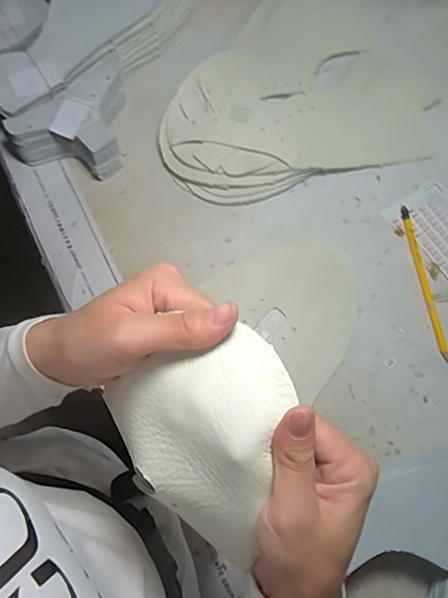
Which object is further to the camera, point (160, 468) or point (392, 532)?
point (392, 532)

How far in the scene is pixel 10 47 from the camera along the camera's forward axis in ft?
1.83

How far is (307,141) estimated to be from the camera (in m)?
0.56

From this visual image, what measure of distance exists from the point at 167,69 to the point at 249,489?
1.761 ft

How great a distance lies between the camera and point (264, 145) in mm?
550

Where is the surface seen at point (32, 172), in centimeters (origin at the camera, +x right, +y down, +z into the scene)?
(-22.0, -14.3, 57.4)

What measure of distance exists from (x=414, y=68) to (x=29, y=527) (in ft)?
2.08

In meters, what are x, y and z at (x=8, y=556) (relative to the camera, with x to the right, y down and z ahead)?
(-0.094, 0.113, 0.200)

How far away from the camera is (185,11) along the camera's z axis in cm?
61.6

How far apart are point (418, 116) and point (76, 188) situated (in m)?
0.41

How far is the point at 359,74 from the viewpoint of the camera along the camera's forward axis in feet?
1.99

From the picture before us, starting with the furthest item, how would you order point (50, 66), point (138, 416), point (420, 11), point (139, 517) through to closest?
point (420, 11) → point (50, 66) → point (139, 517) → point (138, 416)

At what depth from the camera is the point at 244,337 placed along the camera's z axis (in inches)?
9.01

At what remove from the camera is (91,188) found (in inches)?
22.51

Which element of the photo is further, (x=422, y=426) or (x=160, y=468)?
(x=422, y=426)

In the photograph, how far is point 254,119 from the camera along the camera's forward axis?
0.55 meters

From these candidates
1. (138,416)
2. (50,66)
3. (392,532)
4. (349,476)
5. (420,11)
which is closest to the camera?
(349,476)

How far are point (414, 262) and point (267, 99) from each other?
245 mm

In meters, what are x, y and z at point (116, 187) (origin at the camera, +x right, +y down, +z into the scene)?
(-0.124, -0.125, 0.572)

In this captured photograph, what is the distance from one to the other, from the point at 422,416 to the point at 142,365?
1.191ft

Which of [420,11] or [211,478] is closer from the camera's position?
[211,478]

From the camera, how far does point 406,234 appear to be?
55.5 centimetres

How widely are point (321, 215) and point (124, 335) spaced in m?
0.39
